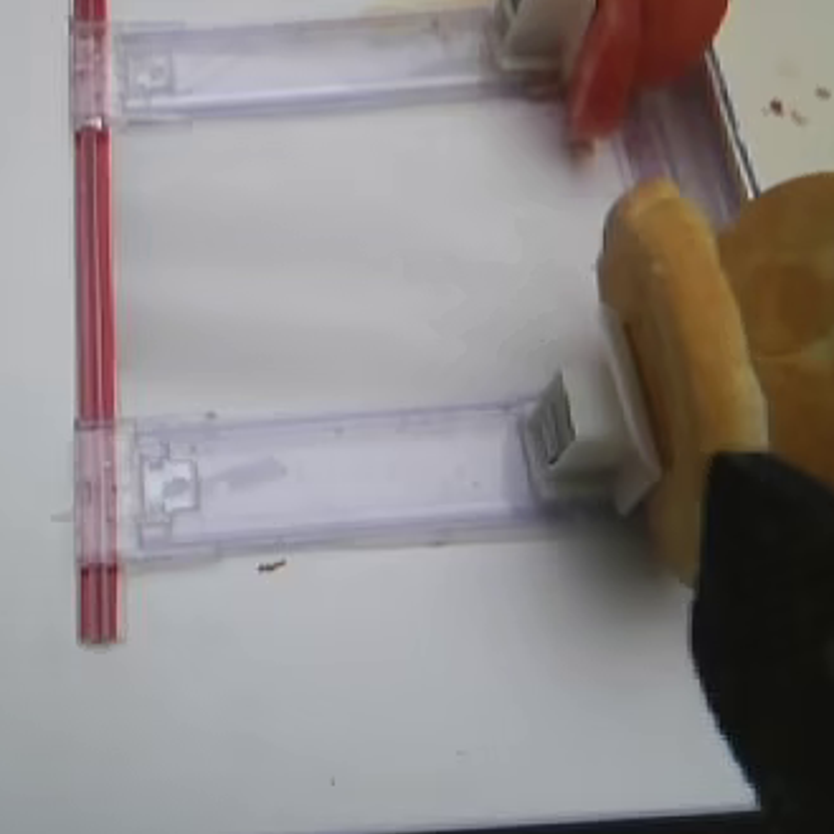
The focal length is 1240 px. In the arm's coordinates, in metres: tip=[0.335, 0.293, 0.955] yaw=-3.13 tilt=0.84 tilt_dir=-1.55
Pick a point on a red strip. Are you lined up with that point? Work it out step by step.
Red strip: pixel (95, 242)
Going straight down, the gripper lands at: (240, 754)
Gap right in the picture ≈ -0.042 m
Gap up in the picture ≈ 0.142 m
Picture right, in the arm's axes = (cos(yaw), sin(yaw)) = (cos(-3.13), sin(-3.13)) = (-1.000, -0.012)
Picture up, in the arm's axes = (-sin(yaw), cos(yaw)) = (0.012, -1.000)
Move = gap right × picture right + gap up × picture up = -0.042 × (-1.000, -0.012) + 0.142 × (0.012, -1.000) = (0.044, -0.141) m
Goal = tip + move = (0.335, 0.293) + (0.044, -0.141) = (0.379, 0.152) m
Distance to move = √(0.044² + (-0.141)²) = 0.148 m
Lined up (within 0.02 m)? 0.148 ≥ 0.02, so no
